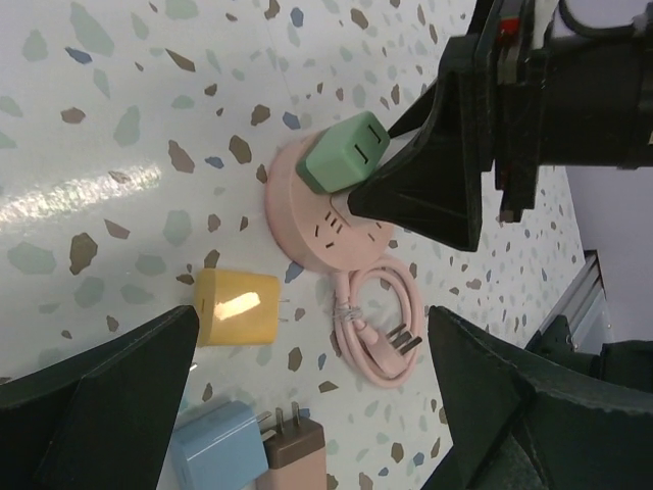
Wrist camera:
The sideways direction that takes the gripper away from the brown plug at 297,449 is right.
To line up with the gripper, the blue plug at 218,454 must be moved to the right in this image.
